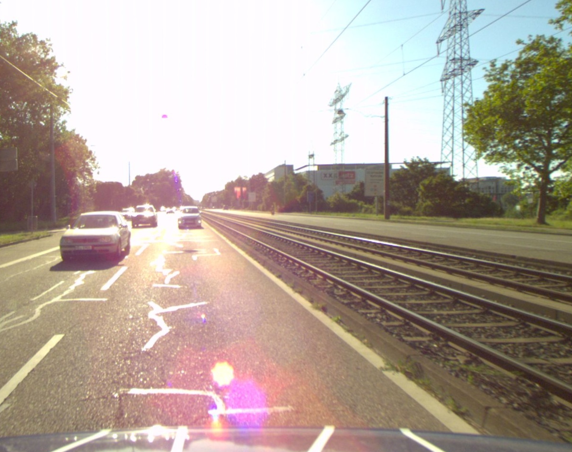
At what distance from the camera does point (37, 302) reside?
6989 mm

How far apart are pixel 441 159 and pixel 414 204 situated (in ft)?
27.5

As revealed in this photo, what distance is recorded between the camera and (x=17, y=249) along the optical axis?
51.6 feet

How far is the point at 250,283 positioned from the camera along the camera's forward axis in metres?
8.96

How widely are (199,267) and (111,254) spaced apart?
2700 millimetres

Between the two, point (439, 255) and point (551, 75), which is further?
point (551, 75)

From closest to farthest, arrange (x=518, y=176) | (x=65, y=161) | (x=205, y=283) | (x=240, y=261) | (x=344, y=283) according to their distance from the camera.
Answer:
(x=205, y=283)
(x=344, y=283)
(x=240, y=261)
(x=518, y=176)
(x=65, y=161)

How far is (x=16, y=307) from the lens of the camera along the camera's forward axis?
21.5 ft

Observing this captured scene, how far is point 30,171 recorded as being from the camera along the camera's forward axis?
4321 cm

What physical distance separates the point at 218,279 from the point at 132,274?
240cm

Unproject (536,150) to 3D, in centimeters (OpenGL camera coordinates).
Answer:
(1431, 463, -3047)

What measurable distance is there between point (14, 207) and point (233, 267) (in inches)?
1517

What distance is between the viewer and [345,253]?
14573 millimetres

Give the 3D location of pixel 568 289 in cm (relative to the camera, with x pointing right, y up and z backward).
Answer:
(521, -119, -1006)

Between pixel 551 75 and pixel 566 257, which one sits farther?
pixel 551 75

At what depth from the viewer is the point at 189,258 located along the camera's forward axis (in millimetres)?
12782

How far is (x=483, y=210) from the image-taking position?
200 ft

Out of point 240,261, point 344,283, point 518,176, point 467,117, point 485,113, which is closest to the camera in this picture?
point 344,283

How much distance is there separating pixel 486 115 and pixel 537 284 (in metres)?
23.8

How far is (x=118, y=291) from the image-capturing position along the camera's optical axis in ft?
26.0

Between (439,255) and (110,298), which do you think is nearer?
(110,298)

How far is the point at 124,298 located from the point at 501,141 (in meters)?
31.7

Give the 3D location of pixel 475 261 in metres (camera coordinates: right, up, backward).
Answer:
(4.95, -0.97, -13.79)
